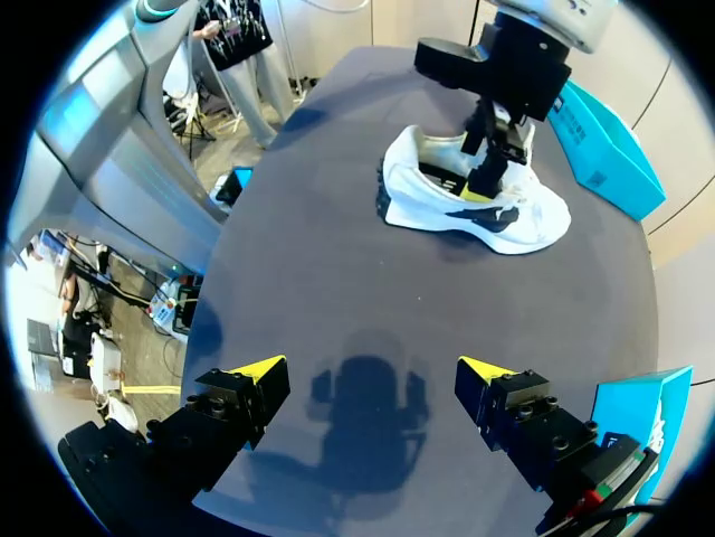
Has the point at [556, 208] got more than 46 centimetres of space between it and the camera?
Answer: No
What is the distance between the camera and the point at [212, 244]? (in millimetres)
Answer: The depth of the point at [212, 244] is 604 millimetres.
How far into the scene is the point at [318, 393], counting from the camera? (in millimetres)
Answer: From the viewpoint of this photo, the point at [318, 393] is 241 millimetres away.
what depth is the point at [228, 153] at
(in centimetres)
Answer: The distance between the lens and the point at [228, 153] is 143.4 centimetres.
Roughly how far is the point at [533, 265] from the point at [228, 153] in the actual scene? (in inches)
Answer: The segment joining the point at [533, 265] and the point at [228, 153] has a length of 80.3 inches.
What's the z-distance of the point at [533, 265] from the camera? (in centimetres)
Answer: From where the picture was taken, the point at [533, 265] is about 28.2 centimetres away.
